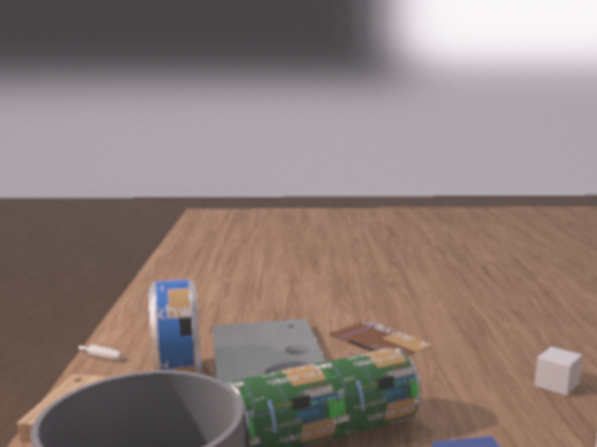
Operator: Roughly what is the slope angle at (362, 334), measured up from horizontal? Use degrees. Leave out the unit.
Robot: 0
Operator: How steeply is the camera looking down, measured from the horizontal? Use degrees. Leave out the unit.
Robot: 13
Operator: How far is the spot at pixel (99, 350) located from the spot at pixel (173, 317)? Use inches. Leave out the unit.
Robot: 5
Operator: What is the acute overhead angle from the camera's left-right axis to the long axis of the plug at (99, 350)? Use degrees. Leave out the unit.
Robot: 28
